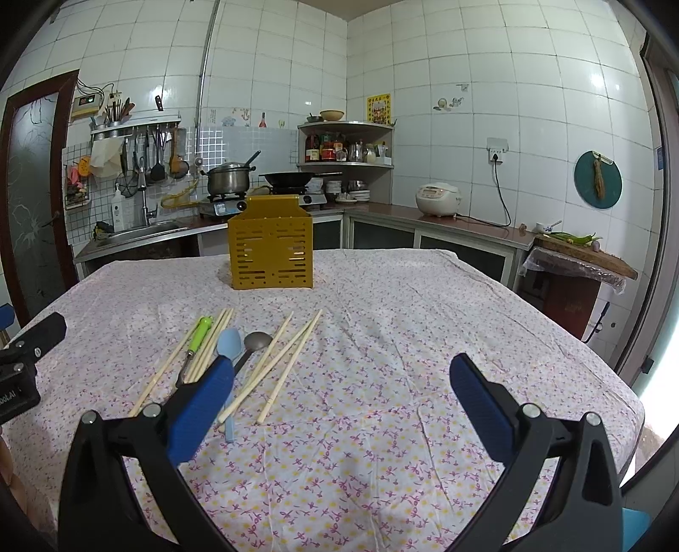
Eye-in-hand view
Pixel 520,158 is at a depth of 119.3 cm.
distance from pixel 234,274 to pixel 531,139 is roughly 171.7 cm
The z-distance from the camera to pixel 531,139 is 109.6 cm.
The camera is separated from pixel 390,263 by 61.0 cm.
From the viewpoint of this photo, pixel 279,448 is 17.4 cm away.
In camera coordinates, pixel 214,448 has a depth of 16.2 cm.
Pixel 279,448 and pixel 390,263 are 49.7 cm apart.
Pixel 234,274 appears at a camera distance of 45.0 cm.
